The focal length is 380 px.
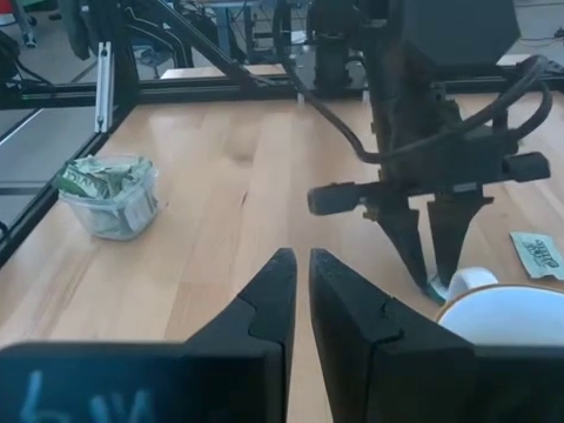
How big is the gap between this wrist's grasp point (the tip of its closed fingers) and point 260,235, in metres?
0.275

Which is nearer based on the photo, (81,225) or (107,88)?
(81,225)

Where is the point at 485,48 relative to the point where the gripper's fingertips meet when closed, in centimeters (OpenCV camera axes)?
(10.6, -10.7, 10.1)

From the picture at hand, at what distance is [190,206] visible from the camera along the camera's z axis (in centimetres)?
42.7

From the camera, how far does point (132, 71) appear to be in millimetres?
648

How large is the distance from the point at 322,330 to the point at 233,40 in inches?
87.81

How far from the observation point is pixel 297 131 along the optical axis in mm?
564

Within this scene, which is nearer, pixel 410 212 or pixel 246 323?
pixel 246 323

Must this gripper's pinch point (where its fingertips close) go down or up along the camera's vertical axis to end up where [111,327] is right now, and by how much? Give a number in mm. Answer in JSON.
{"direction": "down", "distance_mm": 76}

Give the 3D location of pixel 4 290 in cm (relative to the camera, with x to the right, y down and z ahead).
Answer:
(-25.6, 7.3, 33.7)

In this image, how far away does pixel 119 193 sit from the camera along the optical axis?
1.200ft

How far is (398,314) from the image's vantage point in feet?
0.227

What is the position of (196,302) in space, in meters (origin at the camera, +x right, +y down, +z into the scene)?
(-0.072, 0.077, 0.319)

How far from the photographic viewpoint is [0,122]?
2630 mm

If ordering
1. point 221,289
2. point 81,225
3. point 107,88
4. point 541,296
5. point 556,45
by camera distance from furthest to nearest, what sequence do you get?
1. point 556,45
2. point 107,88
3. point 81,225
4. point 221,289
5. point 541,296

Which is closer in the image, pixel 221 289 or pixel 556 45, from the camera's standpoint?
pixel 221 289

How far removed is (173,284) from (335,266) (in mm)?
270

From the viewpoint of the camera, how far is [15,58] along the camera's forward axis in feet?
2.154

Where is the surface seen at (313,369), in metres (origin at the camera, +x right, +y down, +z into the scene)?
(0.022, 0.111, 0.268)

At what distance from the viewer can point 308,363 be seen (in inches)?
10.72

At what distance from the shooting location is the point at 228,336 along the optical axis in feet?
0.197

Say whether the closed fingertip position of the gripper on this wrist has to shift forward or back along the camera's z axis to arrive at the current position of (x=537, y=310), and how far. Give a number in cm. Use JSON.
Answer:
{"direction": "forward", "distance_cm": 6.0}

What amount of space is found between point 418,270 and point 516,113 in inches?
15.63

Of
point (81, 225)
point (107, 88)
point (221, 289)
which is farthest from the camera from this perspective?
point (107, 88)

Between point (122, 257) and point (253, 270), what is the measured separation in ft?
0.430

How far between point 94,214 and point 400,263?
29.0 cm

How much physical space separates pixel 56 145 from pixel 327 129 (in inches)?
91.19
